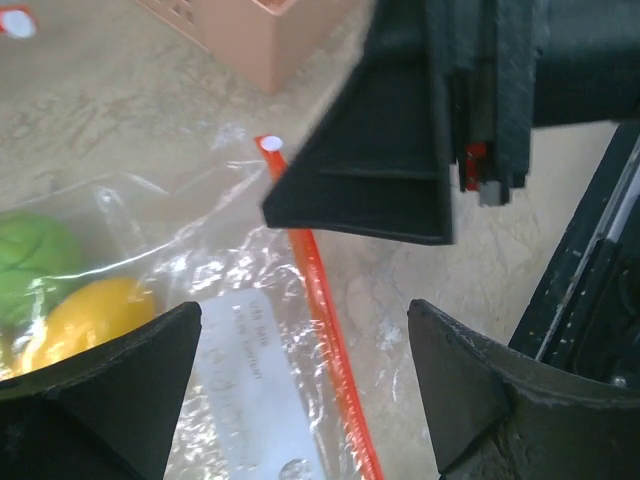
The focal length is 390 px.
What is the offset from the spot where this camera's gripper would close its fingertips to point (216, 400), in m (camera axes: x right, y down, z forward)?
(-0.056, 0.068, 0.082)

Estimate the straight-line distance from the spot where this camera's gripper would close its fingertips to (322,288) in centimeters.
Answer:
12.4

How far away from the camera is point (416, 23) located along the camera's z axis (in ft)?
0.351

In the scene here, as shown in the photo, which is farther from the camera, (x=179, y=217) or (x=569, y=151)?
(x=569, y=151)

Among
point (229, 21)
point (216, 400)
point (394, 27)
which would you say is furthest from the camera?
point (229, 21)

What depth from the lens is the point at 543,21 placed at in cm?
11.0

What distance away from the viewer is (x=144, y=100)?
31.5 cm

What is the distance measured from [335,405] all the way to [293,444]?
54mm

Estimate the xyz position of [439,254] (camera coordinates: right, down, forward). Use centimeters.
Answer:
(9.5, 0.9, 32.3)

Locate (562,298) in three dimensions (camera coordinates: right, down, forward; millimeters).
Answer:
(205, 47, 332)

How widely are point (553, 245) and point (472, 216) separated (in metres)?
0.080

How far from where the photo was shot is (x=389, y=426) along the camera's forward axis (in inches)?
11.12

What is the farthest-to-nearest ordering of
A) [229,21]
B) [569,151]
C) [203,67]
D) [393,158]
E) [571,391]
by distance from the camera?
[569,151]
[203,67]
[229,21]
[393,158]
[571,391]

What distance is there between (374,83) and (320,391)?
0.224m

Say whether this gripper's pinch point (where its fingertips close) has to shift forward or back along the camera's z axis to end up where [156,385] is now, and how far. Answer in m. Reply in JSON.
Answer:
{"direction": "back", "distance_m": 0.040}

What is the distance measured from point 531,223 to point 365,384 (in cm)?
20.5

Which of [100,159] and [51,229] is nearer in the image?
[51,229]

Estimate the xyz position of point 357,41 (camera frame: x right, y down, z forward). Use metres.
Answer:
(0.031, -0.190, 0.364)

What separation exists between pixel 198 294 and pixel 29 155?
166 millimetres

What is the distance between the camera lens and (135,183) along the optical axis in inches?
11.68

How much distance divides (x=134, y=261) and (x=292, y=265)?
0.379ft

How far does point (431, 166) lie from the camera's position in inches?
4.92

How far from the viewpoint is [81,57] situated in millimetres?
315

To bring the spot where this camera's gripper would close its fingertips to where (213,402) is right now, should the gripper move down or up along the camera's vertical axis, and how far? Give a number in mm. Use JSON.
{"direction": "down", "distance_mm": 70}

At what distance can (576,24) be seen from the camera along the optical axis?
0.109 meters

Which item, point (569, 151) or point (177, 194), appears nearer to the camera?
point (177, 194)

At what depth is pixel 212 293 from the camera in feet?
0.937
